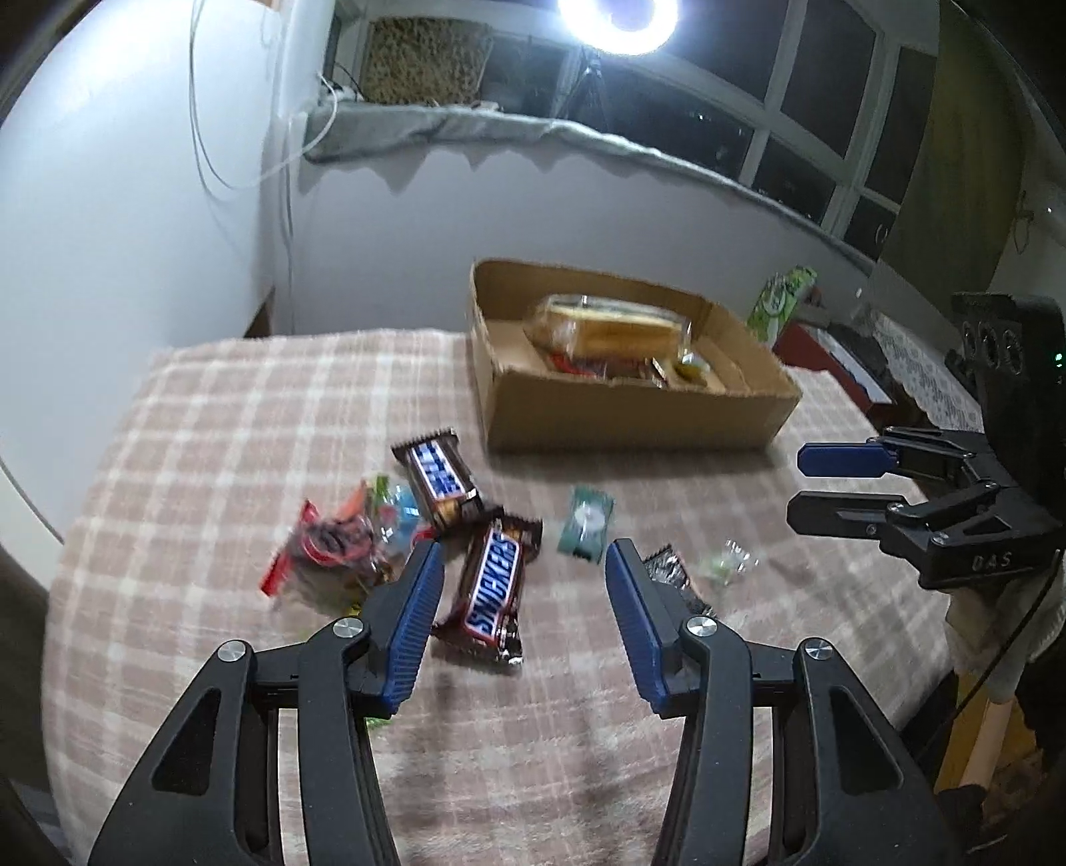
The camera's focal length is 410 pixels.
1. farther from camera: the green carton or the green sachet?
the green carton
2. Which sits in front relative to the camera, the red packet or the cardboard box?
the red packet
3. In the real world, how wide is the green sachet?
around 2.4 centimeters
